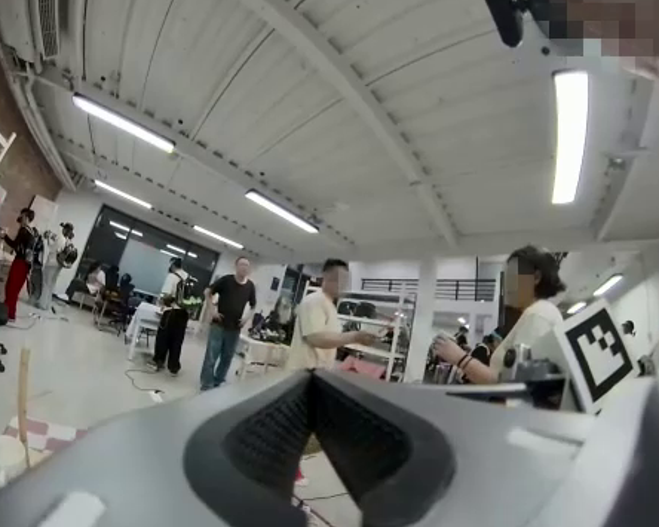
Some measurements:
farther from camera: the surface at column 385, row 250 or the surface at column 141, row 365? Answer in a sentence.
In terms of distance to the camera, between the surface at column 385, row 250 and the surface at column 141, row 365 the larger belongs to the surface at column 385, row 250.
Under 6.2 metres from the camera, the surface at column 371, row 370?
Yes
Which is the far one, the surface at column 416, row 351 or the surface at column 294, row 79? Answer in a sentence.
Comparing the surface at column 416, row 351 with the surface at column 294, row 79, the object at greater depth is the surface at column 416, row 351.
depth from camera for the surface at column 278, row 88
Answer in a sentence.
The distance from the camera to the surface at column 278, row 88 is 1.53 metres.
I want to know how far the surface at column 221, row 85 is from the camera. Answer in a sentence.
The surface at column 221, row 85 appears at a camera distance of 1.48 metres.
